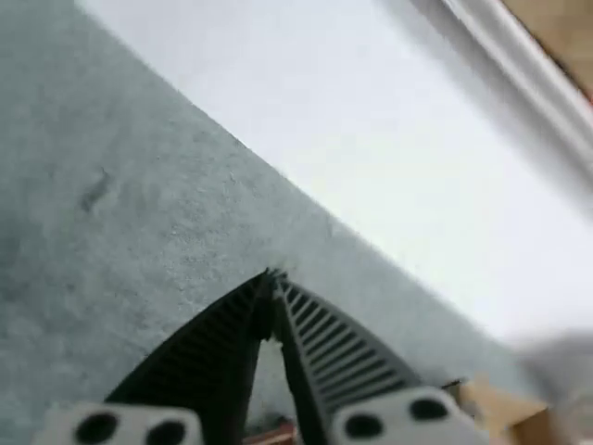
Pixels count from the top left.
> Depth estimate for the point at (371,59), please.
41.0cm
> What is the distance between the point at (10,345) and the point at (371,59), measured point to point?
36.8cm
> Estimate the distance between the camera and the point at (330,384).
8.7cm
> As seen in the photo, which lies farther from the camera: the point at (74,69) or the point at (338,163)?
the point at (338,163)
> Which is closer to the camera if you compare the point at (10,345) and the point at (459,117)?
the point at (10,345)
